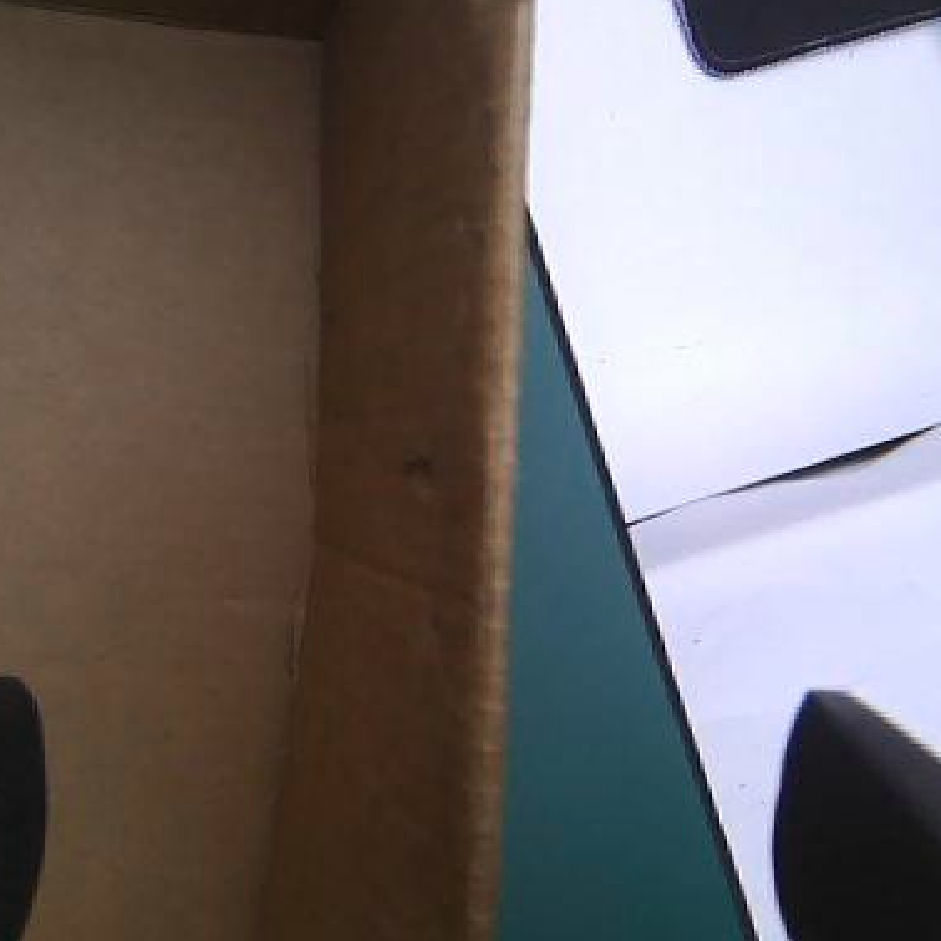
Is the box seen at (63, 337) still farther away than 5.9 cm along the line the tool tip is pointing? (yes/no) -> Yes
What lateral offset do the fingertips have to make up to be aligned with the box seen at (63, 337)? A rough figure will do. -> Left 6 cm
